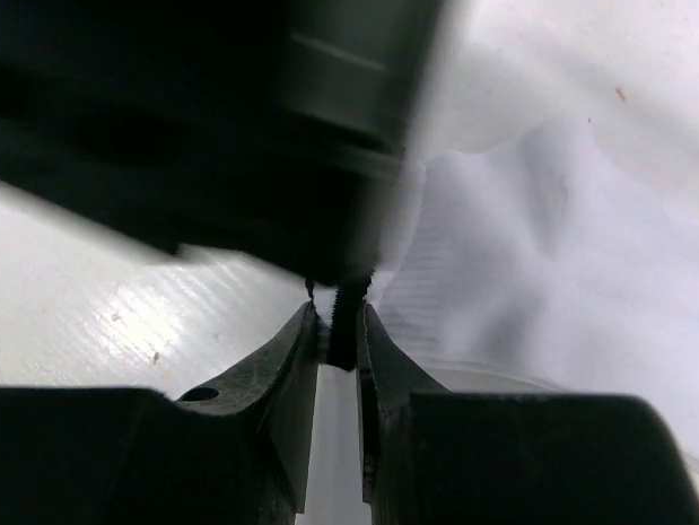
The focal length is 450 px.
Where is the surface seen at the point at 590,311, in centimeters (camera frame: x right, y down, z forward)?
(8.6, 1.7, 15.7)

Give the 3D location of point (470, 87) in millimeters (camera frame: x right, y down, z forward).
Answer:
(49, -71, 179)

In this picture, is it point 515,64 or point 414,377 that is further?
point 515,64

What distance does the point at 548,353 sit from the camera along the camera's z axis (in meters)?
0.153

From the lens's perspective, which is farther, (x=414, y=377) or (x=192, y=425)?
(x=414, y=377)

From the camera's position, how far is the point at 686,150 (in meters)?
0.170

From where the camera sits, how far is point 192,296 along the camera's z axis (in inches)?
6.57

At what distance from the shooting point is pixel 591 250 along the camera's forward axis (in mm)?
161

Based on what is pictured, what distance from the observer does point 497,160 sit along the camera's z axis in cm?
17.2

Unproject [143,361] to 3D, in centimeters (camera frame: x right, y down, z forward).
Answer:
(-7.6, 3.6, 16.3)

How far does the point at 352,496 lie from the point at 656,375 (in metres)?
0.113

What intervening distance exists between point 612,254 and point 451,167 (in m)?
0.067

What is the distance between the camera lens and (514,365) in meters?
0.153

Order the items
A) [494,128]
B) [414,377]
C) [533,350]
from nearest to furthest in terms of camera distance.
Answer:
[414,377] → [533,350] → [494,128]

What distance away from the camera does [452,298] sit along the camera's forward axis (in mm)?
160

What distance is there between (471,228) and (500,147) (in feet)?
0.121

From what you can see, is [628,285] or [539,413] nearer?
[539,413]

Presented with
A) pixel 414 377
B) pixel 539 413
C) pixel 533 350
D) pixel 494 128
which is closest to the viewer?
pixel 539 413

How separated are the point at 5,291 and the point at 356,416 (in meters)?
0.143

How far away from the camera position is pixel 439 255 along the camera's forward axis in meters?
0.164

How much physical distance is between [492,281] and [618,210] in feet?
0.185

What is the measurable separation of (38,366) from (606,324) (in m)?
0.208

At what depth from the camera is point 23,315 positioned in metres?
0.168
